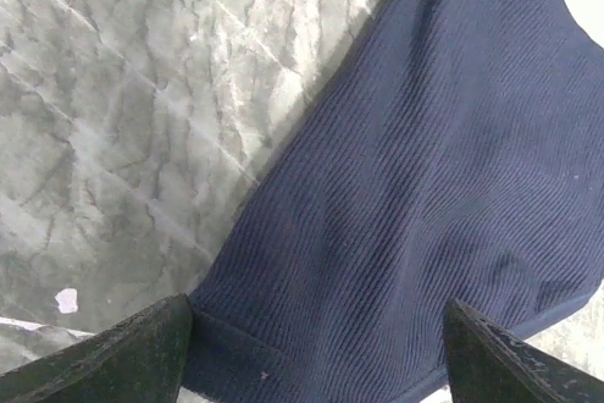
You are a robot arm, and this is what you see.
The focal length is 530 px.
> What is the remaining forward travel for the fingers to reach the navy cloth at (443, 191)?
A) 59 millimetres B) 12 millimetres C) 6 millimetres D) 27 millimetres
A
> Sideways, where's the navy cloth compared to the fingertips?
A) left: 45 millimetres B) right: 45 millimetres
B
